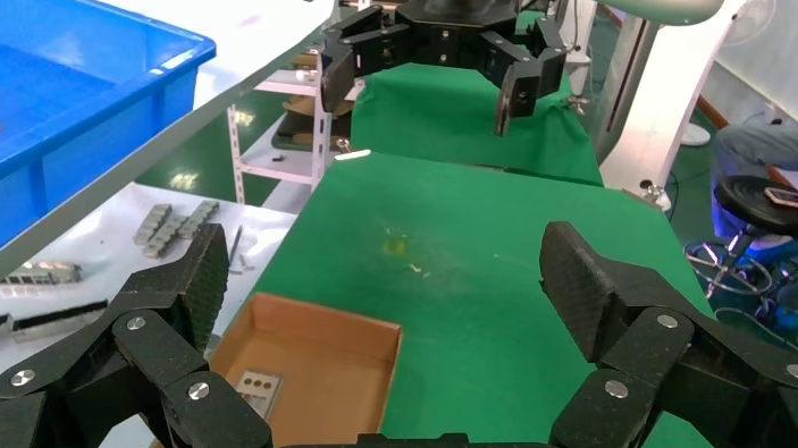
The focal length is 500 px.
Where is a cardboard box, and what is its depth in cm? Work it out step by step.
Position in the image: (312, 344)
Edge pixels: (214, 356), (387, 397)
Apparent size = sqrt((387 - 214)^2 + (397 - 356)^2) = 178 px
True size: about 19.1 cm
Depth = focal length * true size / apparent size = 500 * 19.1 / 178 = 53.7 cm
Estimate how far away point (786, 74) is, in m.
2.65
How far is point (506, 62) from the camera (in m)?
0.29
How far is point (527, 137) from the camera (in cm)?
141.3
